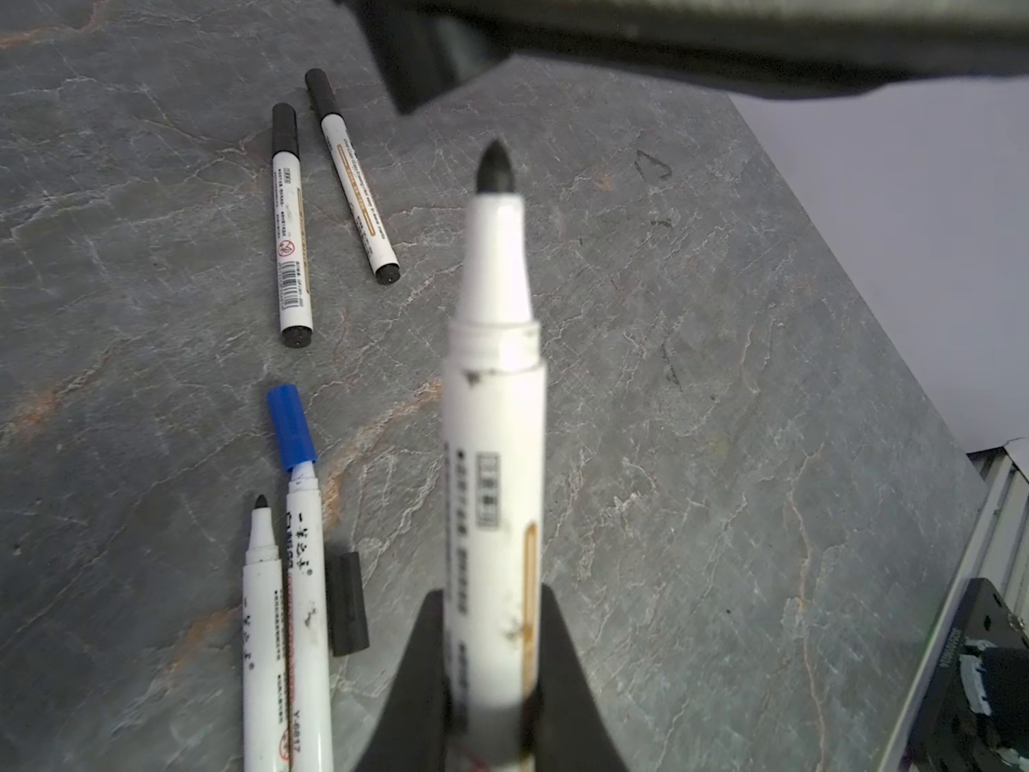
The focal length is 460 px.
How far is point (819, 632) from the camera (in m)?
0.30
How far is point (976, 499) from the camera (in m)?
0.45
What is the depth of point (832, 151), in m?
0.53
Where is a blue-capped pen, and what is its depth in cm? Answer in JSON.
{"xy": [302, 555], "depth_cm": 18.1}
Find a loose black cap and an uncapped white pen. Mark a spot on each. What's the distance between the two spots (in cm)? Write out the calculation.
Loose black cap: at (347, 605), depth ≈ 18.2 cm
Uncapped white pen: at (495, 413), depth ≈ 5.5 cm
Gap in the image plane ≈ 10.1 cm
Depth gap = 18.2 - 5.5 = 12.7 cm
Straight-line distance = √(gap in the image plane² + depth gap²) = √(10.1² + 12.7²) = 16.2 cm
